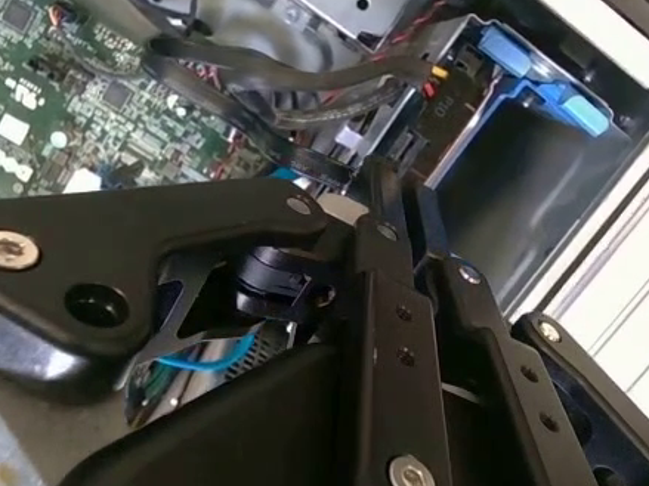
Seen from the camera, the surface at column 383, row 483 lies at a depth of 6.4 centimeters.
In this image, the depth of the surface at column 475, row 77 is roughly 18.2 centimeters.
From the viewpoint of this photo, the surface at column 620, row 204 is 18.0 centimeters away.
